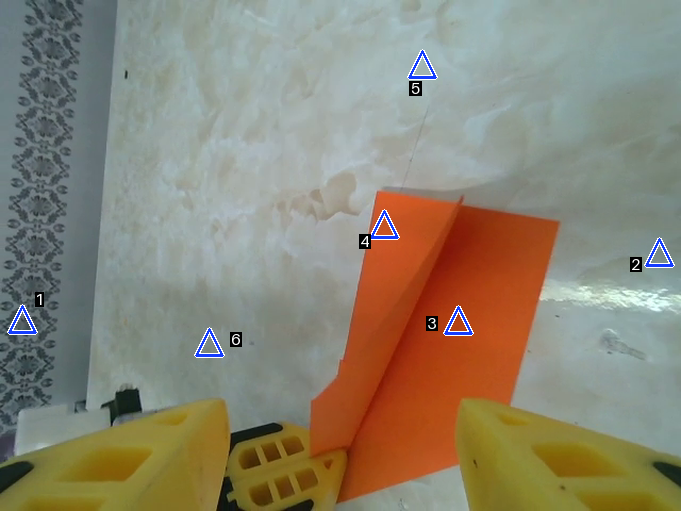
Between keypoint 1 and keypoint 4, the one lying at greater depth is keypoint 1.
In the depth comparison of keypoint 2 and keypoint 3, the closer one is keypoint 2.
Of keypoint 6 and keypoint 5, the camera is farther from keypoint 6.
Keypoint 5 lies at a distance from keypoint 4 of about 84 mm.
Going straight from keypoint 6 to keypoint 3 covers 236 mm.
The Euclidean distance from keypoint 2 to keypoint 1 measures 746 mm.
